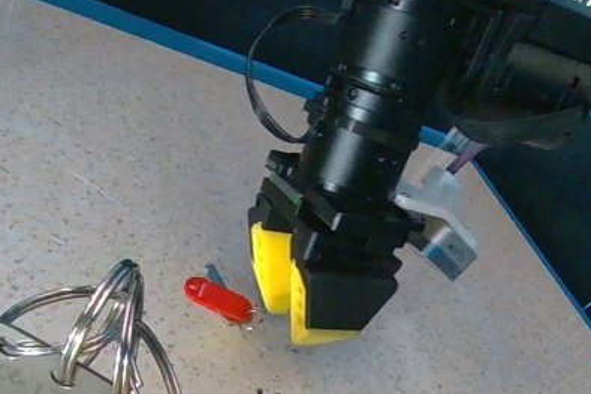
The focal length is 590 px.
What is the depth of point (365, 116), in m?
0.278
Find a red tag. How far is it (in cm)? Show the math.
Position in the image: (202, 291)
Edges: (186, 283), (252, 316)
Span in pixels = sqrt((252 - 186)^2 + (316 - 283)^2) = 74 px
Real span ≈ 4.8 cm
Depth = focal length * real span / span in pixels = 590 * 4.8 / 74 = 38.3 cm
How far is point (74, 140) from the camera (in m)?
0.440
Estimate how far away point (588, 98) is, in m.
0.279
